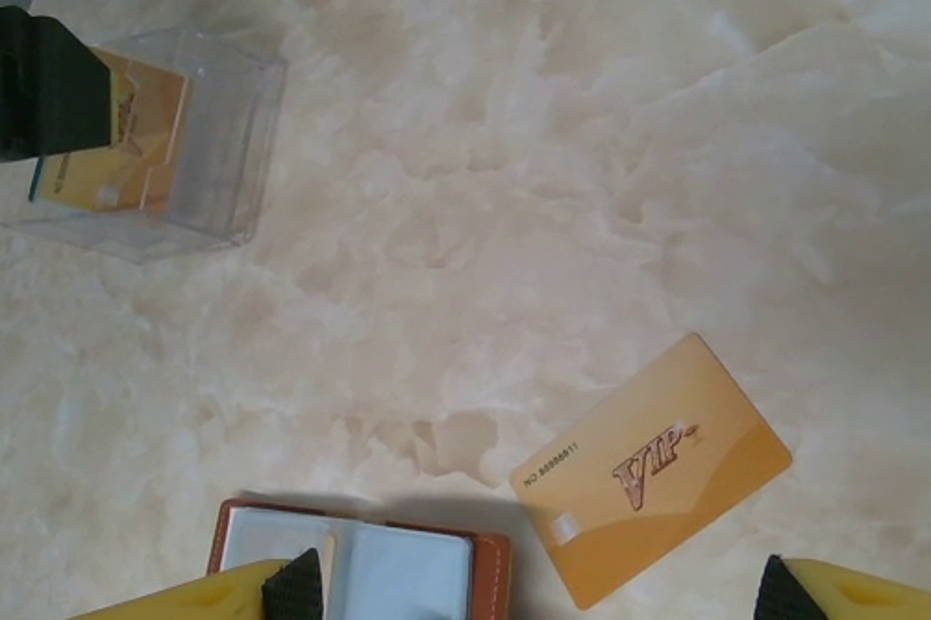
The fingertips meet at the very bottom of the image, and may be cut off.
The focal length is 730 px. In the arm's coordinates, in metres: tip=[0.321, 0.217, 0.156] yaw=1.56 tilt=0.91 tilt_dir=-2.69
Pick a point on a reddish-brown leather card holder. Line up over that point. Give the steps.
Reddish-brown leather card holder: pixel (402, 609)
Spot straight below the gripper: (776, 581)
Offset right in the picture ≈ -0.121 m
Offset up in the picture ≈ -0.009 m
Picture right, in the arm's axes = (cos(yaw), sin(yaw)) = (cos(1.56), sin(1.56)) = (0.011, 1.000)
Picture up, in the arm's axes = (-sin(yaw), cos(yaw)) = (-1.000, 0.011)
Move = offset right × picture right + offset up × picture up = -0.121 × (0.011, 1.000) + (-0.009) × (-1.000, 0.011) = (0.008, -0.121) m
New position = tip + move = (0.321, 0.217) + (0.008, -0.121) = (0.329, 0.096) m
Distance to move = √(0.008² + (-0.121)²) = 0.121 m
Already lined up (within 0.02 m)? 0.121 ≥ 0.02, so no
